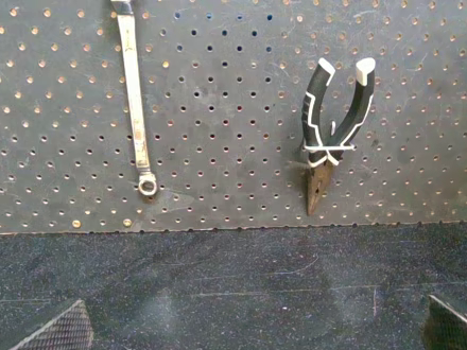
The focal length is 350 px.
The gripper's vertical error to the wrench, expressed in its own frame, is 7.0 centimeters up.
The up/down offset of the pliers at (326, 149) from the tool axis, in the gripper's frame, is 2.8 centimeters down.
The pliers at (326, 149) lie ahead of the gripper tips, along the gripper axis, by 22.5 centimeters.
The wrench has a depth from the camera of 28.1 centimeters.
